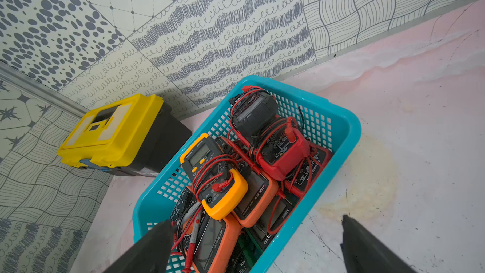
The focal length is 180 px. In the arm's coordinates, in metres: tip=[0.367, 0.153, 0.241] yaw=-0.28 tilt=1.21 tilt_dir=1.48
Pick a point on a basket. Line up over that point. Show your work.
Basket: at (333, 126)
Spot straight below the gripper: (329, 266)
Offset right in the picture ≈ 0.058 m
Offset up in the picture ≈ 0.148 m
Picture right, in the arm's axes = (cos(yaw), sin(yaw)) = (cos(-0.28), sin(-0.28)) = (0.961, -0.276)
Picture up, in the arm's axes = (-sin(yaw), cos(yaw)) = (0.276, 0.961)
Move = offset right × picture right + offset up × picture up = 0.058 × (0.961, -0.276) + 0.148 × (0.276, 0.961) = (0.097, 0.126) m
Goal = tip + move = (0.367, 0.153) + (0.097, 0.126) = (0.464, 0.279) m
Distance to move = √(0.097² + 0.126²) = 0.159 m
Lined up before the move (within 0.02 m)? 0.159 ≥ 0.02, so no
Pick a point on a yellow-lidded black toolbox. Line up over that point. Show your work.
Yellow-lidded black toolbox: at (127, 136)
Spot straight below the gripper: (329, 266)
Offset right in the picture ≈ -0.344 m
Offset up in the picture ≈ 0.214 m
Picture right, in the arm's axes = (cos(yaw), sin(yaw)) = (cos(-0.28), sin(-0.28)) = (0.961, -0.276)
Picture up, in the arm's axes = (-sin(yaw), cos(yaw)) = (0.276, 0.961)
Move = offset right × picture right + offset up × picture up = -0.344 × (0.961, -0.276) + 0.214 × (0.276, 0.961) = (-0.272, 0.301) m
Goal = tip + move = (0.367, 0.153) + (-0.272, 0.301) = (0.095, 0.454) m
Distance to move = √((-0.272)² + 0.301²) = 0.406 m
Lined up before the move (within 0.02 m)? 0.406 ≥ 0.02, so no
